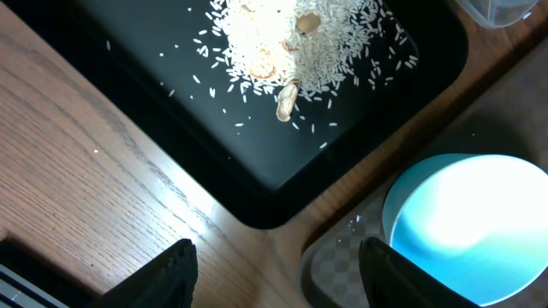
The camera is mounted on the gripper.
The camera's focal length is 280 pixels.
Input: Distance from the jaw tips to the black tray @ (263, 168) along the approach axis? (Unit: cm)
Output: 12.6
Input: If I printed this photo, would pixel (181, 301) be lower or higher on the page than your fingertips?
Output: lower
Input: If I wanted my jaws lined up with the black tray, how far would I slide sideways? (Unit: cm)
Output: left 1.0
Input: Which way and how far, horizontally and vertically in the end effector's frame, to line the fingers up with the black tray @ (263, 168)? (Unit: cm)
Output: left 1.0, down 3.7
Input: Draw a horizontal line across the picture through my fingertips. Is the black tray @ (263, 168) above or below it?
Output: above
